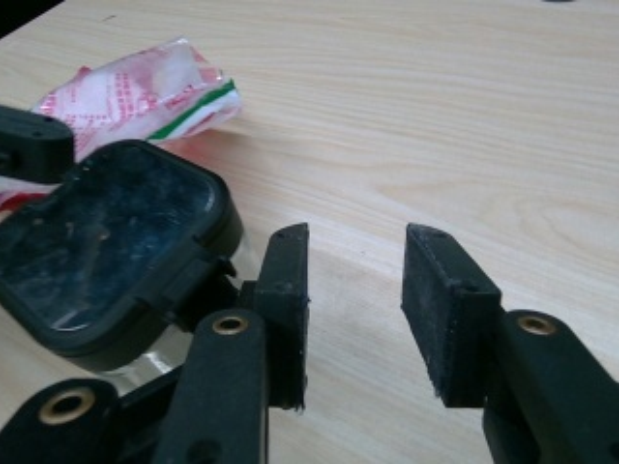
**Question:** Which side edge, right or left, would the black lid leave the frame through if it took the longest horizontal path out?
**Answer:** right

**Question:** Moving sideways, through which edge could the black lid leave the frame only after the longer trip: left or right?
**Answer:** right

